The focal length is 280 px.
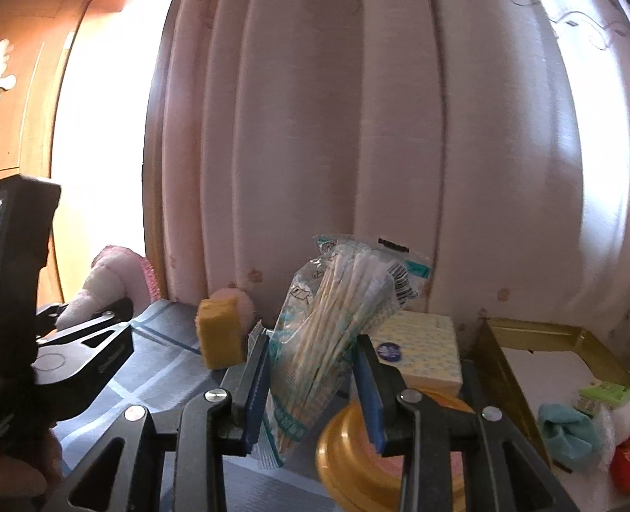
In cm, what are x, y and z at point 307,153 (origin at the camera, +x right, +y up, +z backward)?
(-0.8, 11.0, -28.3)

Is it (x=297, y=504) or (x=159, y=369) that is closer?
(x=297, y=504)

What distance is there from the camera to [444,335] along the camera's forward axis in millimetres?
250

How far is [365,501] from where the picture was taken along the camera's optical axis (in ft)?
0.319

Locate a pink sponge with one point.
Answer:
(241,297)

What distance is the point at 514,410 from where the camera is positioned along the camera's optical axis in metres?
0.156

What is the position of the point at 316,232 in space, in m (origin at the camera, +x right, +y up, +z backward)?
(0.002, 0.027, -0.312)

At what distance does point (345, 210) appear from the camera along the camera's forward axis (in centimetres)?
30.0

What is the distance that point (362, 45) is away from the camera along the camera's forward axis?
24.0cm

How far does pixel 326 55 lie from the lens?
0.252 metres

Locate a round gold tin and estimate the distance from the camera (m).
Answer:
[353, 479], 0.108 m

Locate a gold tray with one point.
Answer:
(506,367)

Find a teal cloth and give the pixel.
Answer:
(565, 430)

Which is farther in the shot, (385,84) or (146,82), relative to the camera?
(146,82)

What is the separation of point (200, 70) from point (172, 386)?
37.3cm

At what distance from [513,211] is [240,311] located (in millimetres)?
332

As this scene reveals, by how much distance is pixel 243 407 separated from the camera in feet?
0.238

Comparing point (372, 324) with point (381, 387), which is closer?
point (381, 387)

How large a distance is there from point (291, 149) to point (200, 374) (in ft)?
0.832

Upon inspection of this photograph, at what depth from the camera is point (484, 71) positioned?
0.207 m

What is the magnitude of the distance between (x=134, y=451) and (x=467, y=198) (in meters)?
0.316

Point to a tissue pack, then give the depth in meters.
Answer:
(421, 349), 0.225 meters
